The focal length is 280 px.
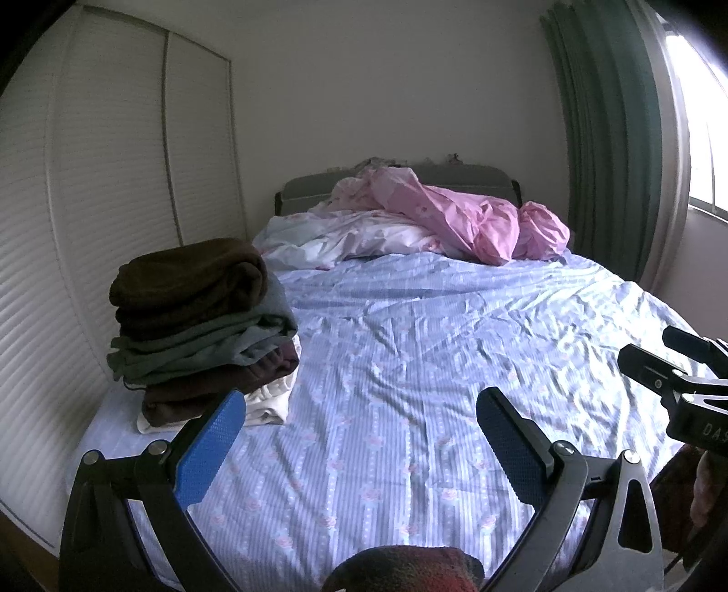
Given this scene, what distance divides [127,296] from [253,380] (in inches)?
9.44

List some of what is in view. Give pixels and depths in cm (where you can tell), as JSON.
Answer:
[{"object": "green curtain", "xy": [605, 136]}, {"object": "dark reddish cloth", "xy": [404, 569]}, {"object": "blue sheet", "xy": [432, 364], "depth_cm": 52.7}]

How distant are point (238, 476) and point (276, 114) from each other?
2.50 metres

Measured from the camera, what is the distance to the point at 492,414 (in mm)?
94

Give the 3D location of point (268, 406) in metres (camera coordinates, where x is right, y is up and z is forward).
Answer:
(-0.153, -0.161, 0.431)

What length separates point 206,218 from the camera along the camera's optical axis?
68.60 inches

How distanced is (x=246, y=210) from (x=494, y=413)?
259.4 centimetres

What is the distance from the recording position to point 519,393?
423 mm

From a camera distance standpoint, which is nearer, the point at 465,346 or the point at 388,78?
the point at 465,346

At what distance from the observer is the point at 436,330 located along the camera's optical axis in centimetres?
62.2

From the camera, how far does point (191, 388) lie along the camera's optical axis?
1.287ft

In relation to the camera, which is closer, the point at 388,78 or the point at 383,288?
the point at 383,288

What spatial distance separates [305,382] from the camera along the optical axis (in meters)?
0.52

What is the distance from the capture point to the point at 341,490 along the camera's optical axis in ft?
1.06

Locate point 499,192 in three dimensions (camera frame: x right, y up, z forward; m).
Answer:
(1.048, 0.884, 1.798)

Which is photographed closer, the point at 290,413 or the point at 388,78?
the point at 290,413

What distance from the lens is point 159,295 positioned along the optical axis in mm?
323

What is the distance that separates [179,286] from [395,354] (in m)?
0.42
